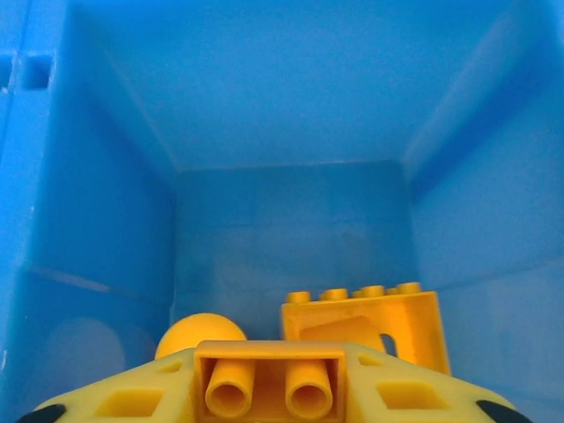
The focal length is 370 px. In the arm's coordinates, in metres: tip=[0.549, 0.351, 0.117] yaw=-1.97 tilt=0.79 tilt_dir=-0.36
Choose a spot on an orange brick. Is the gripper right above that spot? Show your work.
Orange brick: at (269, 375)
Going straight down, the gripper lands at: (269, 363)
Offset right in the picture ≈ 0.000 m
Offset up in the picture ≈ -0.002 m
Picture right, in the arm's axes = (cos(yaw), sin(yaw)) = (cos(-1.97), sin(-1.97)) = (-0.389, -0.921)
Picture up, in the arm's axes = (-sin(yaw), cos(yaw)) = (0.921, -0.389)
Move = offset right * picture right + offset up * picture up = 0.000 * (-0.389, -0.921) + (-0.002) * (0.921, -0.389) = (-0.002, 0.001) m
Goal = tip + move = (0.549, 0.351) + (-0.002, 0.001) = (0.547, 0.352) m
Length of the move = sqrt((-0.002)^2 + 0.001^2) = 0.002 m
Lined up (within 0.02 m)? 0.002 < 0.02, so yes
